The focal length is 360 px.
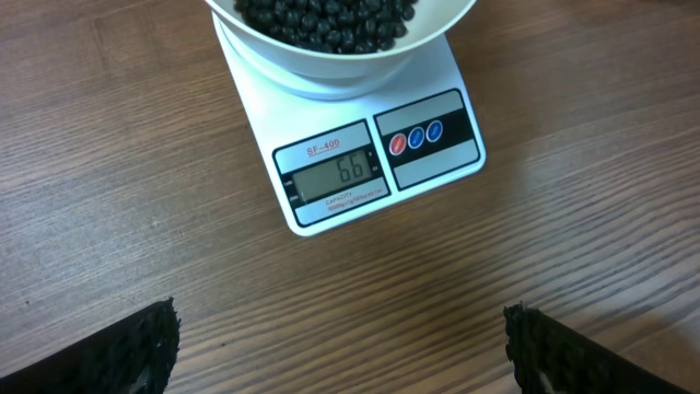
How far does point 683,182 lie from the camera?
301 millimetres

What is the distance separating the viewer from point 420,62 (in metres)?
0.249

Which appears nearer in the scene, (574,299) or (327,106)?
(327,106)

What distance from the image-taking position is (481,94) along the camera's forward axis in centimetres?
28.0

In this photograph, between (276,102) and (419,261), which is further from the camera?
(419,261)

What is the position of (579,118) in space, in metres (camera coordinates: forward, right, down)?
(0.291, 0.189, -0.065)

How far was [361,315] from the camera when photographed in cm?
25.5

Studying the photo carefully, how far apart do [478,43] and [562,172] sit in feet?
0.408

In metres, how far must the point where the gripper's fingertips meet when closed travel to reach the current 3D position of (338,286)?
0.162

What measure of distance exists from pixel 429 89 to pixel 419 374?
20.6cm

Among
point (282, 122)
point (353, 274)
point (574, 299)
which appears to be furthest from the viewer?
point (574, 299)

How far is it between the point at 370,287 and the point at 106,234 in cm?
18.3

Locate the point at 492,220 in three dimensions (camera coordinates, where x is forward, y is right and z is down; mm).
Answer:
(274, 109, 18)

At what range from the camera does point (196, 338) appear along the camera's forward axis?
0.238 m

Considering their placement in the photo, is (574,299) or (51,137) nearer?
(51,137)

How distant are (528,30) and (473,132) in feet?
0.375

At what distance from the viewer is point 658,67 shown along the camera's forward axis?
1.004 feet

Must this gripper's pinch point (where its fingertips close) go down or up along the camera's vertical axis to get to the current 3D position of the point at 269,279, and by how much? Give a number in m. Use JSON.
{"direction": "down", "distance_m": 0.023}

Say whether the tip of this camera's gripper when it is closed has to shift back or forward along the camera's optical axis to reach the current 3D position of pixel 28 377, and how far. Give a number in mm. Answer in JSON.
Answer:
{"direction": "back", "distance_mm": 38}

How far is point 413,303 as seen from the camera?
261 millimetres

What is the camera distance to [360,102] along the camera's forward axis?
241 mm

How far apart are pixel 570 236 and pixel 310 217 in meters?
0.209

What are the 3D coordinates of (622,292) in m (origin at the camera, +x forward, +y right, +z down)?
(0.286, 0.221, 0.077)

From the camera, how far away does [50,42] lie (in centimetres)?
23.9

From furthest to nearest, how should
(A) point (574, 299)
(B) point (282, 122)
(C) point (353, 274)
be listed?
(A) point (574, 299), (C) point (353, 274), (B) point (282, 122)

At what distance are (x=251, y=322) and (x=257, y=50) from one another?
174 millimetres

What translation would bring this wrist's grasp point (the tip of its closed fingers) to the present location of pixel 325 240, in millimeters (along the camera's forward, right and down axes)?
(160, -17, -3)
